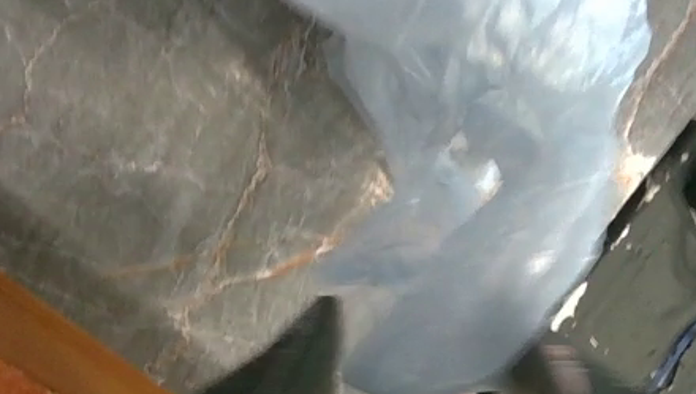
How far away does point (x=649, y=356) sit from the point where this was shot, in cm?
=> about 25.1 cm
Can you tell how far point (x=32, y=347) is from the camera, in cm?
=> about 14.3 cm
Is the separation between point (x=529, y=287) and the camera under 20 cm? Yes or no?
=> yes
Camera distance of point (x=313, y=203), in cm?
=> about 19.3 cm
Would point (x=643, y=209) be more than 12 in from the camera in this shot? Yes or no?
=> no
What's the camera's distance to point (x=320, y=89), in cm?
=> about 18.8 cm
